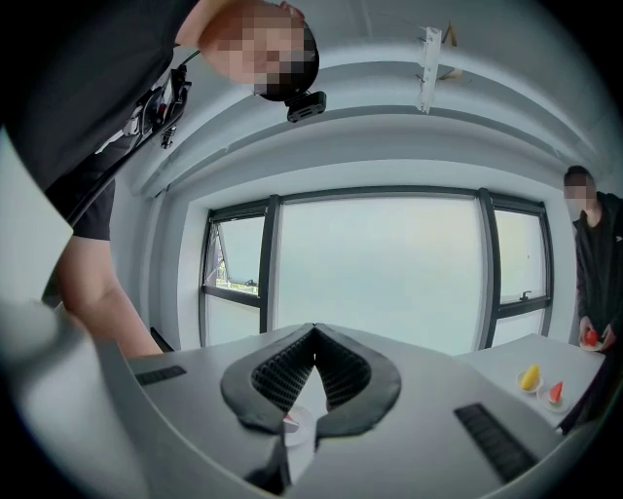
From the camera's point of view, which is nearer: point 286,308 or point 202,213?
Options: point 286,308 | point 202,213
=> point 286,308
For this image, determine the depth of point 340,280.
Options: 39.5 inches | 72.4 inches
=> 39.5 inches
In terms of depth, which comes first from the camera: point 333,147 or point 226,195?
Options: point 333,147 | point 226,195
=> point 333,147
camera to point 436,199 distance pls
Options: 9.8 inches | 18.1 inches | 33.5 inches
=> 33.5 inches
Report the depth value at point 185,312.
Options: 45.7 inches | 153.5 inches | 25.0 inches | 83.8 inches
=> 45.7 inches
